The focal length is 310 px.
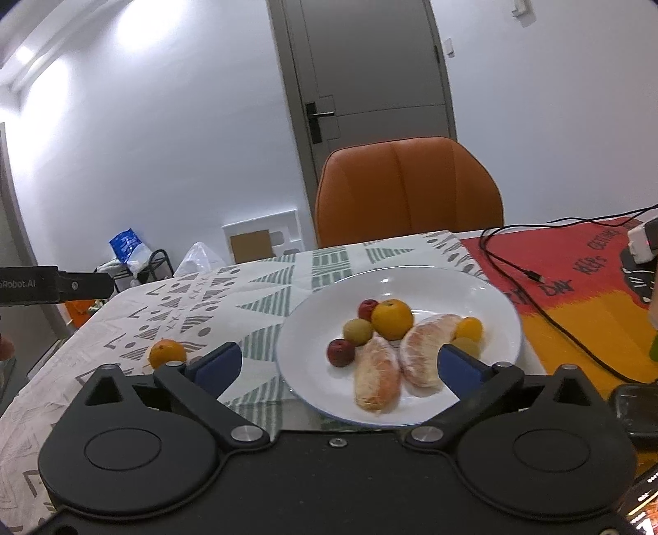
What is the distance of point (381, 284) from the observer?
326 millimetres

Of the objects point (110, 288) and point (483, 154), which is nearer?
point (110, 288)

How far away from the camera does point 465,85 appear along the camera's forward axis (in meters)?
1.191

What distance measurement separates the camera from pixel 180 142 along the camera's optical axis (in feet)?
4.938

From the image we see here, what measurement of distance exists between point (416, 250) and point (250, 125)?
55.90 inches

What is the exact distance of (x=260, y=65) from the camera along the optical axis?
1.345 meters

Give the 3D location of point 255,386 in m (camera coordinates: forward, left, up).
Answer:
(0.255, 0.074, -0.102)

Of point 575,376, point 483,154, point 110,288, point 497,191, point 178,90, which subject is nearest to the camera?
point 575,376

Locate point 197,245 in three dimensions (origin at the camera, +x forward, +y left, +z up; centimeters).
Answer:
(161.4, 80.1, 15.1)

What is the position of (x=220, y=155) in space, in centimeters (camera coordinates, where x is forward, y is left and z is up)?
(155.3, 66.1, 65.3)

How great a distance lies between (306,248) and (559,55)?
1.554 metres

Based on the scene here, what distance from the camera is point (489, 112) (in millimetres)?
1073

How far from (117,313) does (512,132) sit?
4.341 ft

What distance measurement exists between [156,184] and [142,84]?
0.674 m

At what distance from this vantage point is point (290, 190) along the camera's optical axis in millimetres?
1642

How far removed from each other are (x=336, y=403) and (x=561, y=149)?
0.948 m

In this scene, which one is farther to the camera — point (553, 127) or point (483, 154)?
point (483, 154)

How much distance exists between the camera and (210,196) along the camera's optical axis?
64.87 inches

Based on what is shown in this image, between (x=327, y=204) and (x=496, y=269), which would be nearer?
(x=496, y=269)

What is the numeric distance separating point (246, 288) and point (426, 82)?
153.2 cm

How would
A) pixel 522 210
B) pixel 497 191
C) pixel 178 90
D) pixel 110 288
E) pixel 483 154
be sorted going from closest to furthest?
1. pixel 110 288
2. pixel 497 191
3. pixel 522 210
4. pixel 483 154
5. pixel 178 90

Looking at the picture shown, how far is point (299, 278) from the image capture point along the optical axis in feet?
1.401

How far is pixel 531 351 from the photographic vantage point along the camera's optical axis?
0.684 ft
